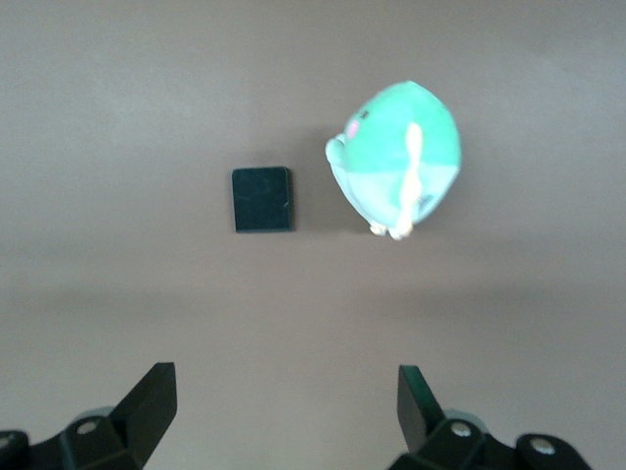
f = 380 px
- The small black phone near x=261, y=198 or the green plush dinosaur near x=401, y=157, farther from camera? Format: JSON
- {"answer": "small black phone"}
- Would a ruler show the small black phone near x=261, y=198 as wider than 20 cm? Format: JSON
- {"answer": false}
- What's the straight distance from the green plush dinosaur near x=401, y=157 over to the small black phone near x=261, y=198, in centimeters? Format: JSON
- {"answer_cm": 22.1}
